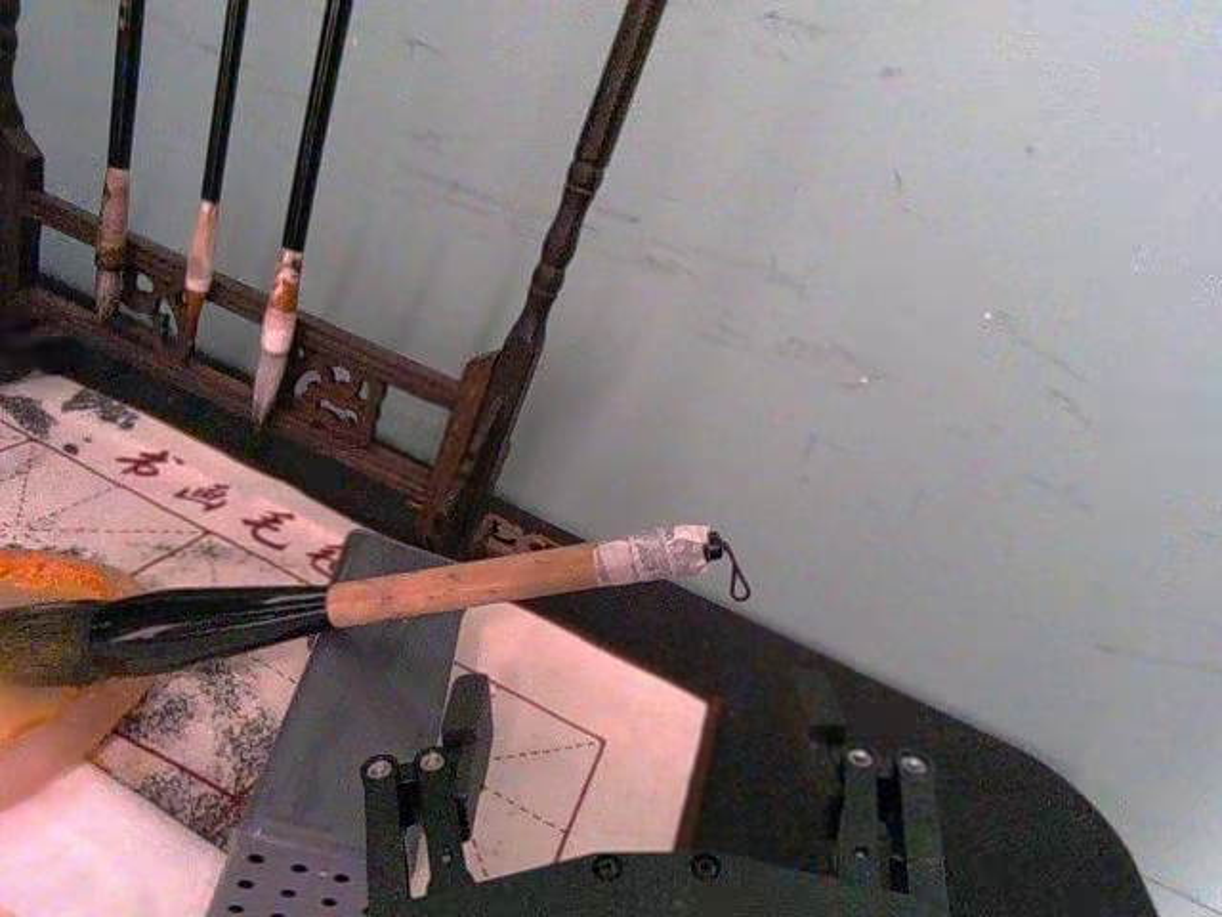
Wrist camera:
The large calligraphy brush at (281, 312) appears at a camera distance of 30.8 centimetres.
